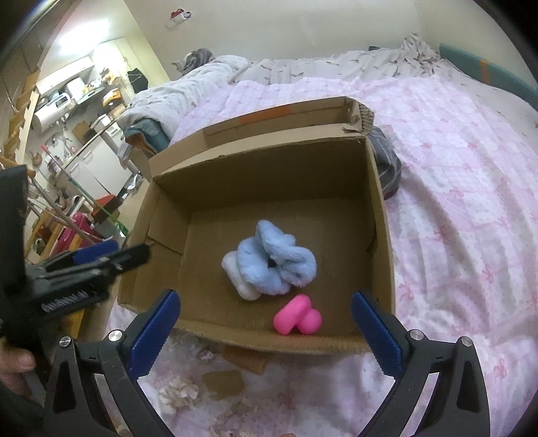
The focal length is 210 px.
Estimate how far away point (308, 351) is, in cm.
11.6
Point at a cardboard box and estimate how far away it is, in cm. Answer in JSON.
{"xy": [298, 166], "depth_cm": 21.5}
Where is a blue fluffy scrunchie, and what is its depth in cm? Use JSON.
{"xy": [294, 266], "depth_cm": 19.8}
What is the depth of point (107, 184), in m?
1.92
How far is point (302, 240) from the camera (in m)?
0.25
